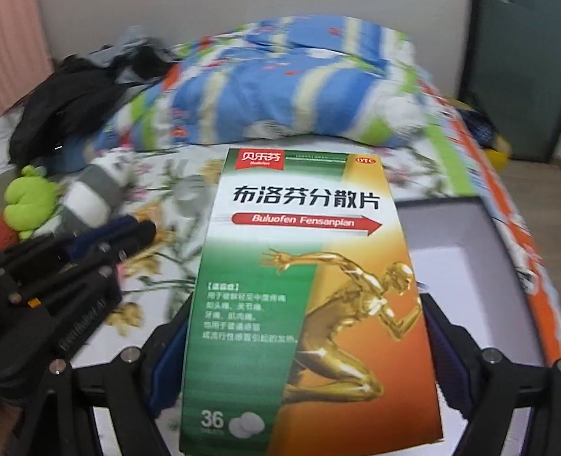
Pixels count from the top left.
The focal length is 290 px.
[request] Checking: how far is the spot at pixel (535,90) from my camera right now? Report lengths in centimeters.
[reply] about 91.7 centimeters
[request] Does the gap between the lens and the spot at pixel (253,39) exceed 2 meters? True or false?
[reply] false
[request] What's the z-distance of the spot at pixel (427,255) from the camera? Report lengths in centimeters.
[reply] about 39.5 centimeters
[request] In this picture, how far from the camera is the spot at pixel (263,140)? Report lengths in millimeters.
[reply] about 680 millimeters
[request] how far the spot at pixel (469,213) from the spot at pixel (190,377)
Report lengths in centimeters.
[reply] about 38.7 centimeters
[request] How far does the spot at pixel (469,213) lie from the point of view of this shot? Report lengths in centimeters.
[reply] about 33.0 centimeters
